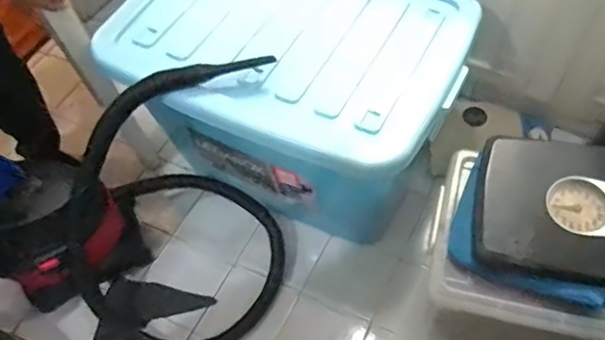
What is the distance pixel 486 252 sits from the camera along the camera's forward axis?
38.34 inches

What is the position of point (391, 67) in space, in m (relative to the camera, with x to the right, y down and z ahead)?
(0.191, -0.217, 1.084)

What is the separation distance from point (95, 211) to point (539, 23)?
46.45 inches

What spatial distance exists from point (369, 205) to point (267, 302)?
363mm

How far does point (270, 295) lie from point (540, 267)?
68.8 centimetres

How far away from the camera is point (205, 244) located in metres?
1.48

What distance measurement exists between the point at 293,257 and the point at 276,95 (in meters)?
0.48

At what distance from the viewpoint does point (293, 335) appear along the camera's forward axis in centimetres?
132.7

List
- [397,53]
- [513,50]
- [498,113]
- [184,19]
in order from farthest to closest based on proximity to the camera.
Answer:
[498,113], [513,50], [184,19], [397,53]

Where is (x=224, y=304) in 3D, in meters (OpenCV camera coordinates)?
(-0.195, 0.346, 1.351)

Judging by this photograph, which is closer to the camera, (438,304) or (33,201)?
(438,304)

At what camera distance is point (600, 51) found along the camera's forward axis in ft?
3.99

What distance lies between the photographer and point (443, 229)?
1.05 metres

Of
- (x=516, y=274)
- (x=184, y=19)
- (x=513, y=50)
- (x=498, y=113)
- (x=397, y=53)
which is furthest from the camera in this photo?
(x=498, y=113)

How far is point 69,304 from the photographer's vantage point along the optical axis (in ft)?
4.46

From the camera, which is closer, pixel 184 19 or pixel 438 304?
pixel 438 304

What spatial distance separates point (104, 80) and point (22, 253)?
43.9cm

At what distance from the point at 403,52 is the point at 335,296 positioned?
25.81 inches

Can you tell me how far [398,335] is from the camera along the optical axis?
1.31 m

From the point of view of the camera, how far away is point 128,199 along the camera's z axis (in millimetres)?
1408

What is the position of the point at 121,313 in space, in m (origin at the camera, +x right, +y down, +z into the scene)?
(-0.449, 0.365, 1.366)

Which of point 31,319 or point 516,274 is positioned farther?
point 31,319

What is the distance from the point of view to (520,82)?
1.42 m
